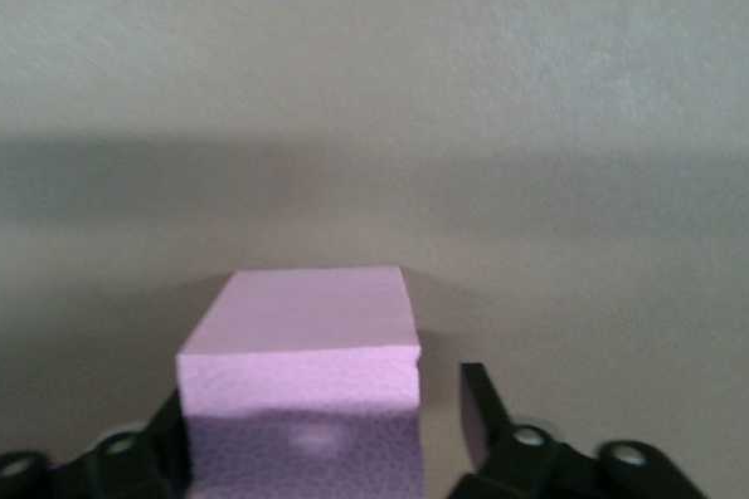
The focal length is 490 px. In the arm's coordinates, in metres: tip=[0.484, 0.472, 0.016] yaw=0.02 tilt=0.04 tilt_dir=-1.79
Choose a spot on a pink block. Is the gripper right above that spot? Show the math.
Pink block: at (300, 380)
Going straight down, the gripper lands at: (339, 376)
Error right in the image: about -0.006 m
Error up in the image: about 0.025 m
Image right, in the arm's axes = (cos(yaw), sin(yaw)) = (cos(0.02), sin(0.02)) = (1.000, 0.020)
Image up, in the arm's axes = (-sin(yaw), cos(yaw)) = (-0.020, 1.000)
Move = error right * image right + error up * image up = -0.006 * (1.000, 0.020) + 0.025 * (-0.020, 1.000) = (-0.007, 0.025) m
New position = tip + move = (0.484, 0.472) + (-0.007, 0.025) = (0.477, 0.497) m
Length of the move = sqrt((-0.007)^2 + 0.025^2) = 0.026 m
Lined up (within 0.02 m)? 0.026 >= 0.02, so no
